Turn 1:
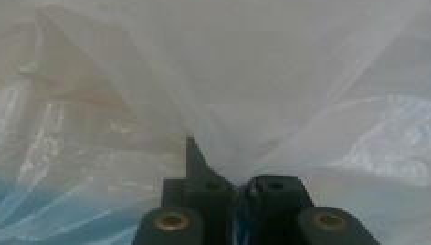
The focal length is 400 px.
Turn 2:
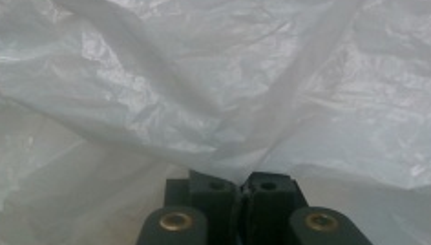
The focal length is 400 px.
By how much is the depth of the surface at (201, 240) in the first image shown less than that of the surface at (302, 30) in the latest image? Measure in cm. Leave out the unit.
3.3

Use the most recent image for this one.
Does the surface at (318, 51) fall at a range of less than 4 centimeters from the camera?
no

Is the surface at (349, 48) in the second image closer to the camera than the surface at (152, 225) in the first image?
no

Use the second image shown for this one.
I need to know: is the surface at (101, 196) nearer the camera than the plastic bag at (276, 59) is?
no

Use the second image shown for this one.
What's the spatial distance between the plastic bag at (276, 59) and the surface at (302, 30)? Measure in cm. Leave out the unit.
1.0

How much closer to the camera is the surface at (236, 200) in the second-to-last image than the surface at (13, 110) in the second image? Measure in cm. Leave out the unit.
2.0

